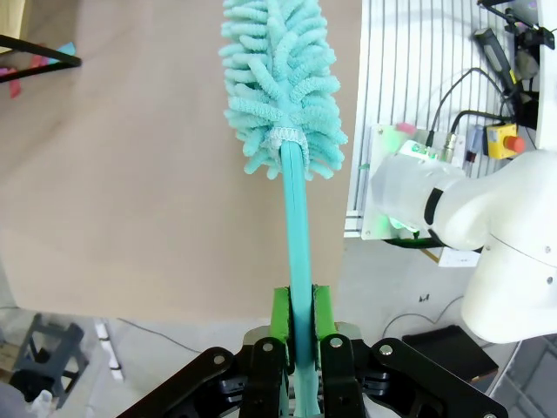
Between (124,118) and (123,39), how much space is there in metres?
0.112

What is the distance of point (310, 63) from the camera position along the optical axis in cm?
13.5

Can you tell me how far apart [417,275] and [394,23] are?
4.655 feet

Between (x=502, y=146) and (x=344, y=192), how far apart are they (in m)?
0.449

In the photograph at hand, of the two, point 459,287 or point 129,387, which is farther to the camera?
point 459,287

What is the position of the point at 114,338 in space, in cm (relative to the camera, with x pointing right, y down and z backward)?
(-91.4, 66.7, -145.0)

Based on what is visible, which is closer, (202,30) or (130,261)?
(202,30)

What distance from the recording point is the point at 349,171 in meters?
0.457

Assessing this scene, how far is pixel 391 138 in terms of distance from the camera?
588 mm

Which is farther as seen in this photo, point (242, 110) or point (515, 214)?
point (515, 214)

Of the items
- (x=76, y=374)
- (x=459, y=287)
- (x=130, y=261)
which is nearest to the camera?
(x=130, y=261)

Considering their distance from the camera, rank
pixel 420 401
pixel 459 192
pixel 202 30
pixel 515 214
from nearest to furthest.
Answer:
pixel 420 401 < pixel 515 214 < pixel 202 30 < pixel 459 192

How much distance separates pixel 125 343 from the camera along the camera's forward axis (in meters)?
1.470

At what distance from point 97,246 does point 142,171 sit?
140 millimetres

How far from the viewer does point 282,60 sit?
131 millimetres

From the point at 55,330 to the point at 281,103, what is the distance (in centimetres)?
184.2

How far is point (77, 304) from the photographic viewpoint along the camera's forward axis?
1.448ft

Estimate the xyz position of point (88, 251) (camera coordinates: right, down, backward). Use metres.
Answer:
(-0.300, 0.056, -0.420)

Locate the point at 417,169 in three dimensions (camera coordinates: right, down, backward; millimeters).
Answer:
(234, -79, -517)

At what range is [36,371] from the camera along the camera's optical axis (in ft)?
3.357

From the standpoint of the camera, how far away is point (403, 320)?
5.633 feet

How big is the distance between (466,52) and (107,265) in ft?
2.720

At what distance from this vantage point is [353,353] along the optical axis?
0.102 m
